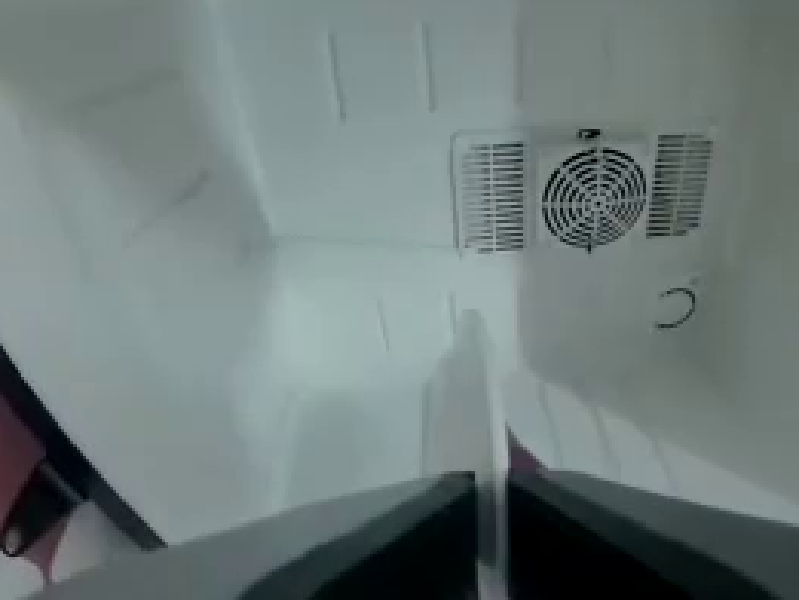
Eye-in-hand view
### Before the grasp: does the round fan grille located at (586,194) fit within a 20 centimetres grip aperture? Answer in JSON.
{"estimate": true}

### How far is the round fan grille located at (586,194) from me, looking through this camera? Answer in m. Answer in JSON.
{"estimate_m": 0.352}

